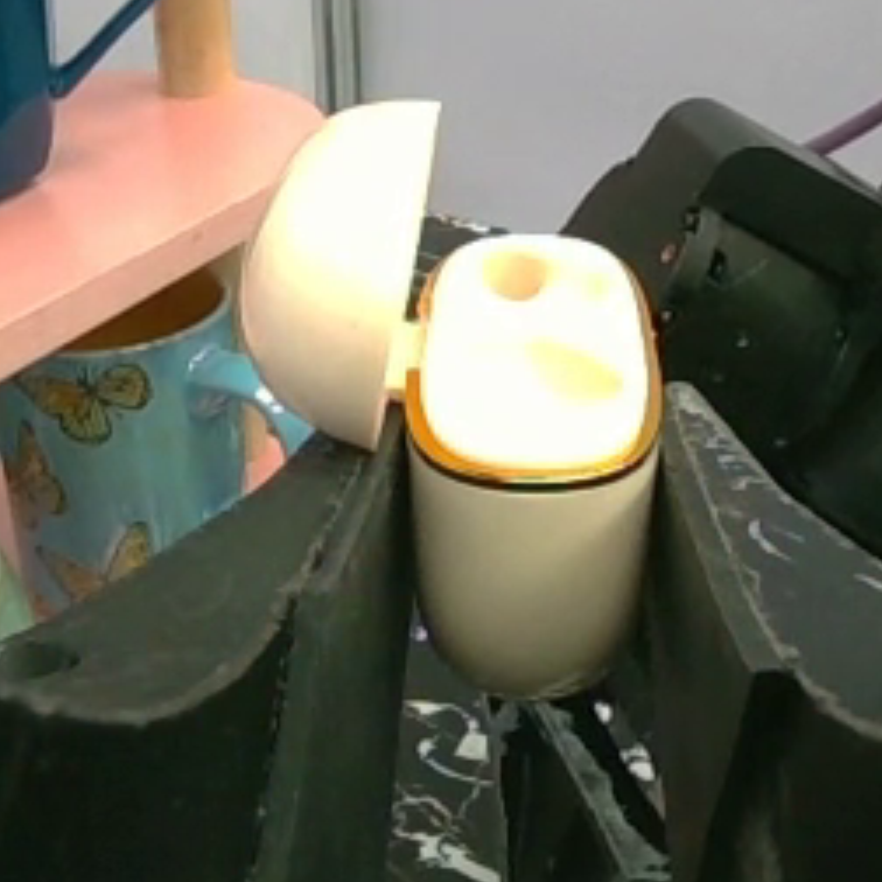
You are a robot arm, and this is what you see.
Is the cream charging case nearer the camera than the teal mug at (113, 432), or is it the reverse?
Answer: cream charging case
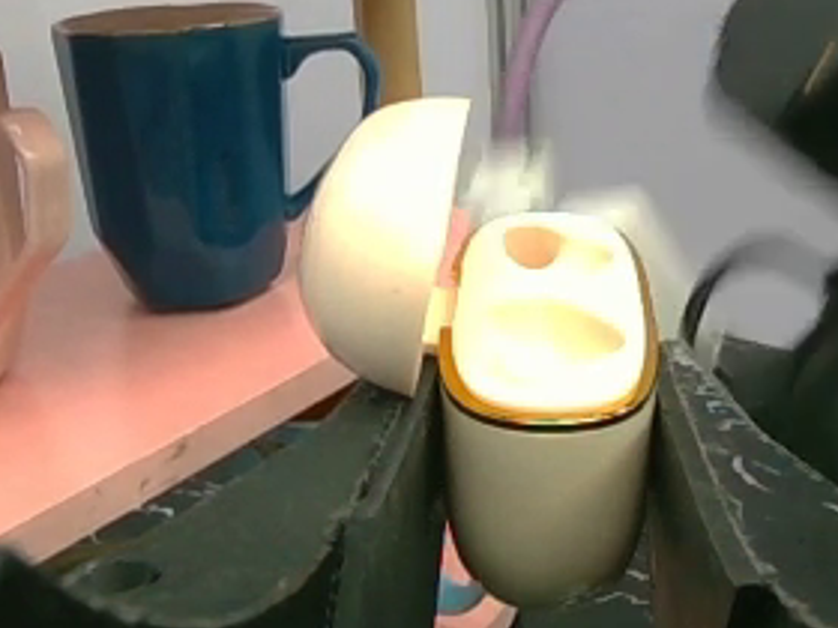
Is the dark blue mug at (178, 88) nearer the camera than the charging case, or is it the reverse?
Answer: charging case
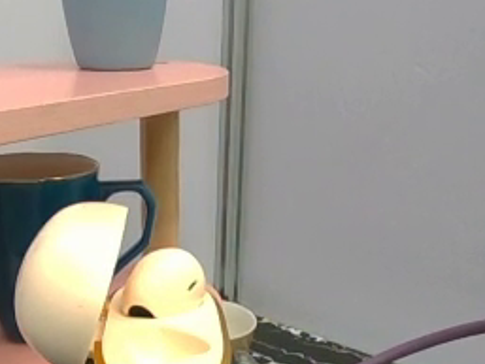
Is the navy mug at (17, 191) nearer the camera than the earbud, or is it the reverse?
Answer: earbud
